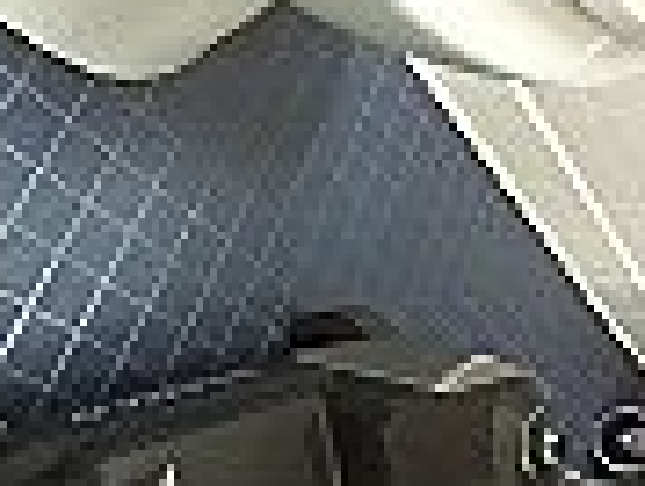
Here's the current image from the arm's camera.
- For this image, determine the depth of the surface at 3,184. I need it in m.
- 0.510 metres
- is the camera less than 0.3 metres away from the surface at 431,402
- Nope
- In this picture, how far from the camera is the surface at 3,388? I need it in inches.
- 20.1 inches
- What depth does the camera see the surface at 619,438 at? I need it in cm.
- 128.7 centimetres
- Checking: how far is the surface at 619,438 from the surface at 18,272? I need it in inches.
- 46.3 inches
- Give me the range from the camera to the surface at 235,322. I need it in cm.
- 68.4 centimetres
